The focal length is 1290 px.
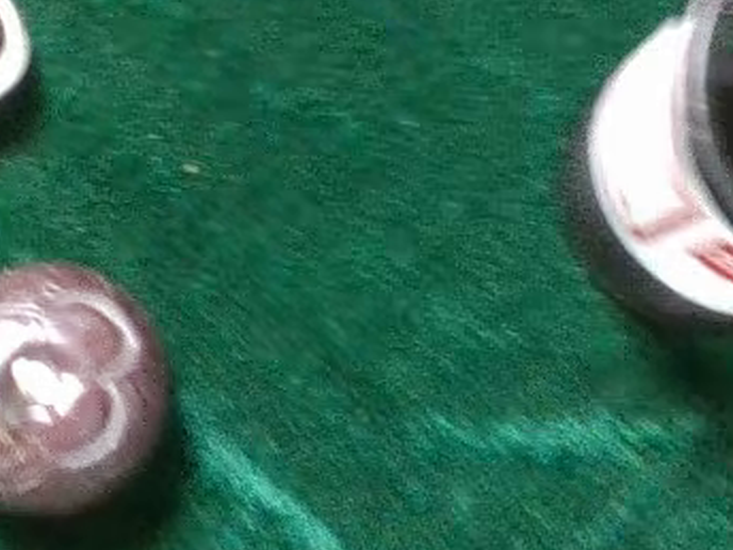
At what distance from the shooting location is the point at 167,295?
344 millimetres

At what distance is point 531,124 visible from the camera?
36.6cm

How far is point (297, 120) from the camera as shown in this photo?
35.7 cm

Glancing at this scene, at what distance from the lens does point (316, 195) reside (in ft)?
1.162

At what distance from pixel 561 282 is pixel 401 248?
45 mm

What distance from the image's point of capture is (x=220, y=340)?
1.128 feet

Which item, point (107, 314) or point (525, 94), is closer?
point (107, 314)

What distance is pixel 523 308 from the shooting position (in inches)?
14.04

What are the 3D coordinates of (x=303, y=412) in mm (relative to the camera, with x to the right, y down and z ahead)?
(-17, 36, 343)

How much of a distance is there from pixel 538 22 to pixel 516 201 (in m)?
0.053

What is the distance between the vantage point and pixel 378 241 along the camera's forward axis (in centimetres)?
35.4

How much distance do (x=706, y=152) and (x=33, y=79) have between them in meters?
0.180

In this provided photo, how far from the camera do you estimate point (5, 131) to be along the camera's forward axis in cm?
34.5

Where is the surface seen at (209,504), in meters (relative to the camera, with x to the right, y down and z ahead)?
(-0.041, 0.059, 0.336)

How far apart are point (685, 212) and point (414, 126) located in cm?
9.6

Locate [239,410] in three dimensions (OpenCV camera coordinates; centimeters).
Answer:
(-3.3, 3.6, 34.1)

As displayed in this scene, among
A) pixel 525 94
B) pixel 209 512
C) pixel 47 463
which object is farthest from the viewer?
pixel 525 94

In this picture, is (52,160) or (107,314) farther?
(52,160)

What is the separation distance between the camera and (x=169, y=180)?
13.74 inches

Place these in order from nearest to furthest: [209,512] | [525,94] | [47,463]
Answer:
[47,463] → [209,512] → [525,94]

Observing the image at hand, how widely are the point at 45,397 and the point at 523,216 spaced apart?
144mm

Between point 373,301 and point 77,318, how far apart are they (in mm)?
90
